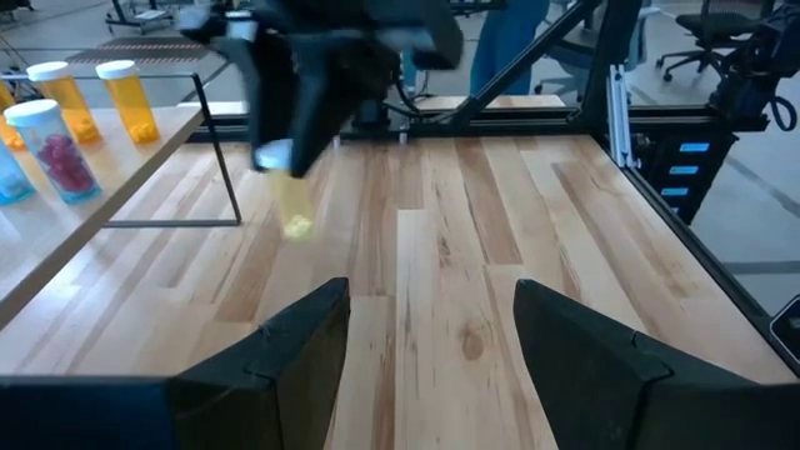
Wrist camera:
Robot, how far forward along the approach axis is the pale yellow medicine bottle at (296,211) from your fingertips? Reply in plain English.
Around 13.2 cm forward.

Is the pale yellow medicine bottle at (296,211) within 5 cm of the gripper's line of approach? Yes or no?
No.

